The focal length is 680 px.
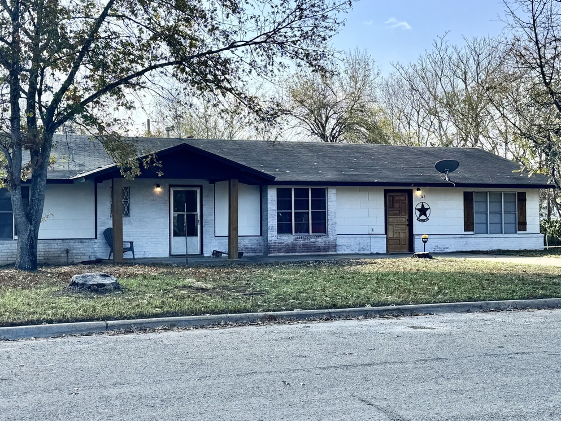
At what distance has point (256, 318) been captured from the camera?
9.38 metres

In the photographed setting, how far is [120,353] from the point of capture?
7185 mm

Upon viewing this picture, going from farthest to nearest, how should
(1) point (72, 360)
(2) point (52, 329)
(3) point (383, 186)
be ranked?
(3) point (383, 186)
(2) point (52, 329)
(1) point (72, 360)

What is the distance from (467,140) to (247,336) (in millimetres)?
33679

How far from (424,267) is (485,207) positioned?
313 inches

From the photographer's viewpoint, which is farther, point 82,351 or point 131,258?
point 131,258

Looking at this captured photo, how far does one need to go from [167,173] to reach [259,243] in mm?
4012

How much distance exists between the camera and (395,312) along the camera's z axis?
10159mm

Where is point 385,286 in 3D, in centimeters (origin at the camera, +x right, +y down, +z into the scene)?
(191, 139, 1250)

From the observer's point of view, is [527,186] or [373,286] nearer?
[373,286]

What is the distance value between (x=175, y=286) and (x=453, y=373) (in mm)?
6974

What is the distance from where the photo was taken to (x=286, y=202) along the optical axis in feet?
70.0

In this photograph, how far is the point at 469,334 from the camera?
8.34 m

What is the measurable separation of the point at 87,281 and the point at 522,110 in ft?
36.4

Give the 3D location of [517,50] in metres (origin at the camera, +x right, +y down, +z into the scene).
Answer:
(5.27, -3.56, 15.35)

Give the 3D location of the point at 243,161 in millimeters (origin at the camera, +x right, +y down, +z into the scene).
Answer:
(-1220, -1609, 22655)

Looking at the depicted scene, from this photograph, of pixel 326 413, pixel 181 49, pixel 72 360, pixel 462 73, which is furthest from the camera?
pixel 462 73

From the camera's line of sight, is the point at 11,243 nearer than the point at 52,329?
No

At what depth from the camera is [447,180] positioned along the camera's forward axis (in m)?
22.7

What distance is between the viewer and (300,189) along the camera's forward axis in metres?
21.4

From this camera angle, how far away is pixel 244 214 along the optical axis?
21088mm

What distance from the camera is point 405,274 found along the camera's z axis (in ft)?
48.8

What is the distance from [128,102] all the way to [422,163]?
12.2 m
